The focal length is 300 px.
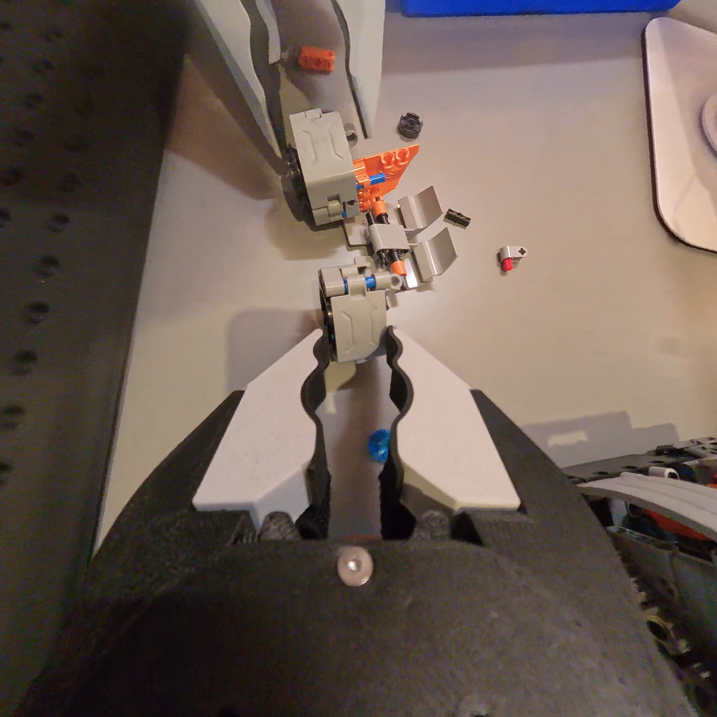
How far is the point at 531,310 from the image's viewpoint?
0.626 feet

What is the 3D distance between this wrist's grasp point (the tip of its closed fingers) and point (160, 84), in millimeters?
182

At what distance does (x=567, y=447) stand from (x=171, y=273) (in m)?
0.243

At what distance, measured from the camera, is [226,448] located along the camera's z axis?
0.074 m

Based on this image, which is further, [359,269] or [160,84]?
[160,84]

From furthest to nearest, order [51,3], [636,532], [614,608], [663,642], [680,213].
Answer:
[680,213] > [51,3] > [636,532] > [663,642] > [614,608]

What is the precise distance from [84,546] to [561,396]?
249 mm

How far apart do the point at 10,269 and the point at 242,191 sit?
112 millimetres

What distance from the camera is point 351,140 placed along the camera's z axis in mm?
161

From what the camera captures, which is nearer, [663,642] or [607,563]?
[607,563]

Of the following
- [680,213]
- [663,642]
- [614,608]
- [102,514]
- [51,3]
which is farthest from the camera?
[680,213]

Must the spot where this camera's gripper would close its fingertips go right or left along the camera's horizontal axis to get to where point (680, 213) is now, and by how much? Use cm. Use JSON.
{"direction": "right", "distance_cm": 23.7}

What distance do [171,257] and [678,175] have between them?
14.24 inches

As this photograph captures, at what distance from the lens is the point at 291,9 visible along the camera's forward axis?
8.26 inches

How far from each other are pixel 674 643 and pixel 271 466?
0.130m

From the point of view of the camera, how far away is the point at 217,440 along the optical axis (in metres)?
0.076

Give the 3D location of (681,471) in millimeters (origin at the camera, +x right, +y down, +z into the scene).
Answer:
(149, 52, 139)

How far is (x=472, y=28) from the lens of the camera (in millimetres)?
233

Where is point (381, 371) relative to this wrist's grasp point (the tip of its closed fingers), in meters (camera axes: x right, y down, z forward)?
(0.013, 0.022, 0.016)

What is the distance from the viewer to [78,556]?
4.85 inches

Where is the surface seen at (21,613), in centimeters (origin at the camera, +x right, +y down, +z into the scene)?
(-12.3, 9.3, 11.0)

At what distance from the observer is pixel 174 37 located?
0.595 ft

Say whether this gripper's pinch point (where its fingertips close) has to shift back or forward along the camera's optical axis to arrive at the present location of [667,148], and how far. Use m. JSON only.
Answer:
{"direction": "forward", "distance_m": 0.080}

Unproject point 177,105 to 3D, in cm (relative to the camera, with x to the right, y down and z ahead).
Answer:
(-10.9, -15.3, 18.2)

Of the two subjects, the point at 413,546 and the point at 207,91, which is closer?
the point at 413,546

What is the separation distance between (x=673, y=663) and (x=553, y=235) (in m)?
0.212

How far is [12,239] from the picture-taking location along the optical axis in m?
0.133
